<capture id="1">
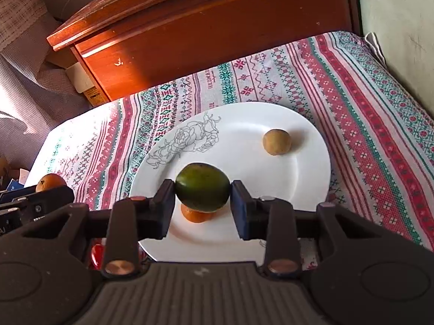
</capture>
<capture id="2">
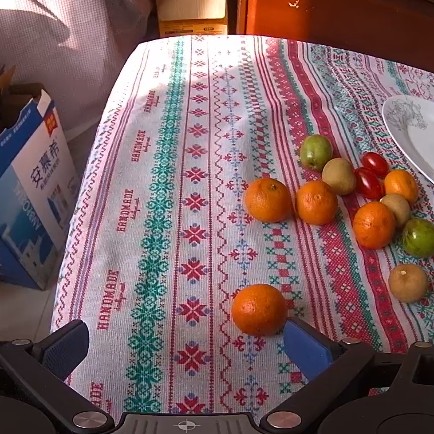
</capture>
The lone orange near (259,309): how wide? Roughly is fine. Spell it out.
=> Thirty millimetres.
